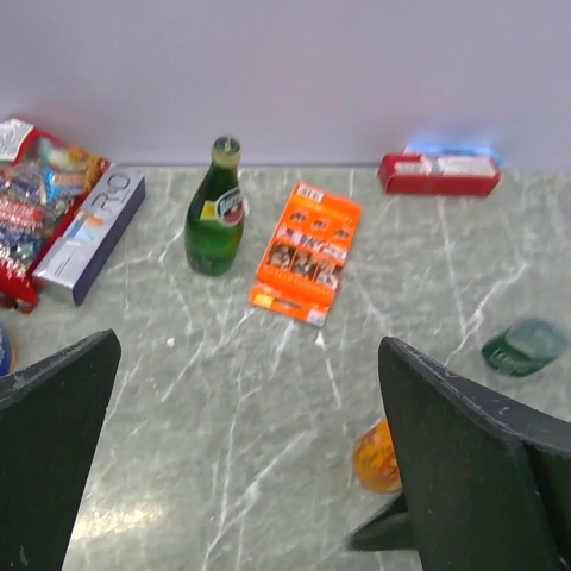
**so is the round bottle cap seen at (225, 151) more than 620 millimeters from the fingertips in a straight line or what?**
nope

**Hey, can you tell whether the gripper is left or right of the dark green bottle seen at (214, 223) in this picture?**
right

